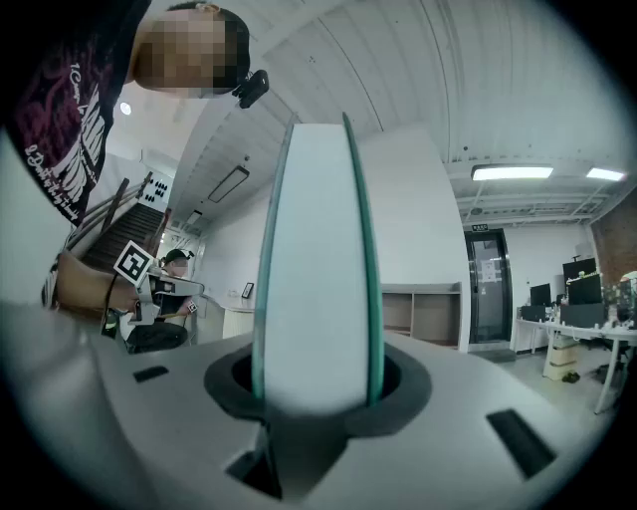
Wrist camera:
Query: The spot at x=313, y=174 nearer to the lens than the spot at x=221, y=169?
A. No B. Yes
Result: B. Yes
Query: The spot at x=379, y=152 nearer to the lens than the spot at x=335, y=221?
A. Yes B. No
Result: B. No
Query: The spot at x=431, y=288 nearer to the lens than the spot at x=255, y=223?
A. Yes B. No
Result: A. Yes
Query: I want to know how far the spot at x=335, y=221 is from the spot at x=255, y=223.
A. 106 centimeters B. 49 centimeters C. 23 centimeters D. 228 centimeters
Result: D. 228 centimeters
